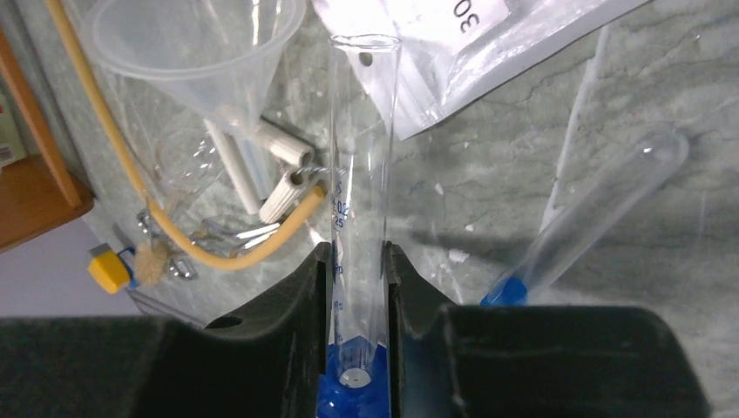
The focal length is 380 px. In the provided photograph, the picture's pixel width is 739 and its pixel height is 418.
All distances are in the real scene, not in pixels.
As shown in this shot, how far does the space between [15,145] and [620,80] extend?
1.789ft

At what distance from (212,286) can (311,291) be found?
0.280 m

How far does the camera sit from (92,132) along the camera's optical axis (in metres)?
0.321

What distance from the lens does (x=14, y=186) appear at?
1.318ft

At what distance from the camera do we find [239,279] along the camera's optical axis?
11.58 inches

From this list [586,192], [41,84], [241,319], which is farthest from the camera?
[41,84]

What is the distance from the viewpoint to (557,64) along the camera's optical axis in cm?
9.3

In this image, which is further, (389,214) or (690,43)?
(389,214)

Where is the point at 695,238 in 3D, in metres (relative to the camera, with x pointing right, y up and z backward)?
(0.081, -0.008, -0.095)

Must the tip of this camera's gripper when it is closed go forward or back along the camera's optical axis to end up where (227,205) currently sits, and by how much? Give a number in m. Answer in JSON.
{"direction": "forward", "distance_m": 0.092}

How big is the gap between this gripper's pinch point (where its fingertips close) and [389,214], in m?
0.020

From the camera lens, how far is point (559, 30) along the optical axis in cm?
8.9

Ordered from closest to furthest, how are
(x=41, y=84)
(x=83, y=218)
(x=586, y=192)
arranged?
(x=586, y=192) < (x=41, y=84) < (x=83, y=218)

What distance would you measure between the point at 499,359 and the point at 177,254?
37.7 cm

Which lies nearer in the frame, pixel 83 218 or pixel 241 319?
pixel 241 319

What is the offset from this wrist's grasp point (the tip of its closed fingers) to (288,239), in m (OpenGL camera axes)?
(-0.044, 0.000, -0.067)

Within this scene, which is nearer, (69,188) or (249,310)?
(249,310)

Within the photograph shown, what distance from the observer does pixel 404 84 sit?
0.392 feet

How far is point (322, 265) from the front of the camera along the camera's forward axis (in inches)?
4.77

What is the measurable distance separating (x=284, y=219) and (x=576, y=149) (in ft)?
0.480

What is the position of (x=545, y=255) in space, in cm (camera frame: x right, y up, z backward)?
(5.5, -1.6, -12.3)

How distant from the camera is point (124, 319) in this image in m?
0.034

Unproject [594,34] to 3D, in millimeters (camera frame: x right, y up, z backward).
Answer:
(50, 40, -86)

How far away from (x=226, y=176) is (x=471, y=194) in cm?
15.4

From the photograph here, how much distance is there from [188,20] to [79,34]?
131 mm

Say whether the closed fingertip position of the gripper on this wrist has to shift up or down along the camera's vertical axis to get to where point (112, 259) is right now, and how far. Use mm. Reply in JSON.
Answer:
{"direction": "down", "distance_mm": 40}

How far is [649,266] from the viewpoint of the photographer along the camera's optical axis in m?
0.105
